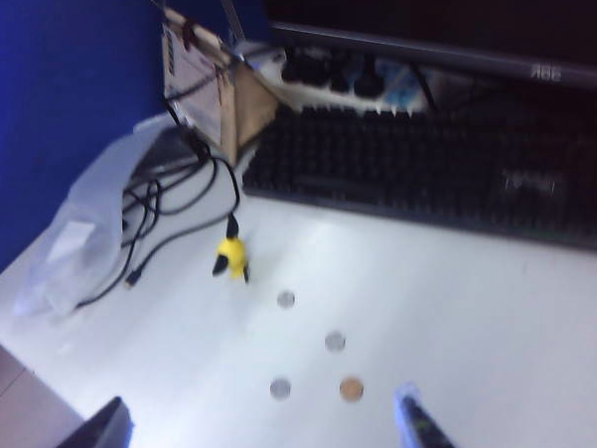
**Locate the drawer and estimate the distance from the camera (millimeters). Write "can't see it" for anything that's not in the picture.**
can't see it

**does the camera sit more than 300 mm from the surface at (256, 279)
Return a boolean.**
True

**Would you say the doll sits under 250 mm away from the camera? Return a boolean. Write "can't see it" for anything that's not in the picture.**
False

